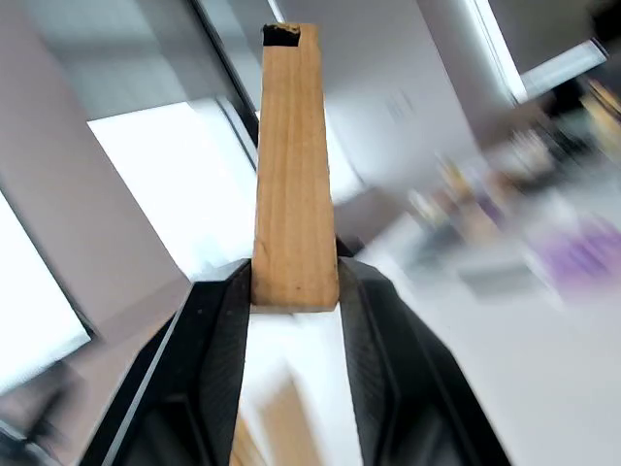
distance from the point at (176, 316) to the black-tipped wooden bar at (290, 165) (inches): 2.9
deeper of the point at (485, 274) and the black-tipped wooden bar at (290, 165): point at (485, 274)
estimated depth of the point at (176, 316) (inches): 2.7
